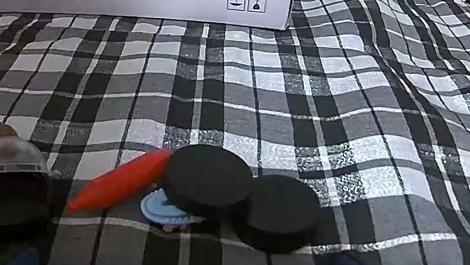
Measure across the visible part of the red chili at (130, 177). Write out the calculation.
True size ≈ 4.4 cm
Opposite edges: (67, 211), (168, 158)
Size in pixels = √((168 − 67)² + (211 − 158)²) = 114 px
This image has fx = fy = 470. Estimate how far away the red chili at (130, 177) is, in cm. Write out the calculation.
Distance = focal length × true size ÷ size in pixels = 470 × 4.4 ÷ 114 = 18.1 cm
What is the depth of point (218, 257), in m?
0.158
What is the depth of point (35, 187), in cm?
16.3
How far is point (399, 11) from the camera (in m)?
0.358
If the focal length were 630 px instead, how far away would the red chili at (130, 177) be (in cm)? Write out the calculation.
Distance = focal length × true size ÷ size in pixels = 630 × 4.4 ÷ 114 = 24.3 cm
